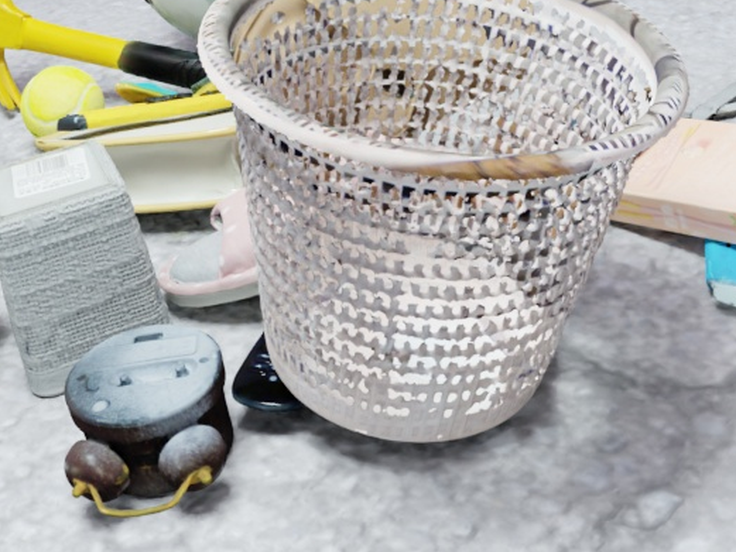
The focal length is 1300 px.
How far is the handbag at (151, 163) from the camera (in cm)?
95.2
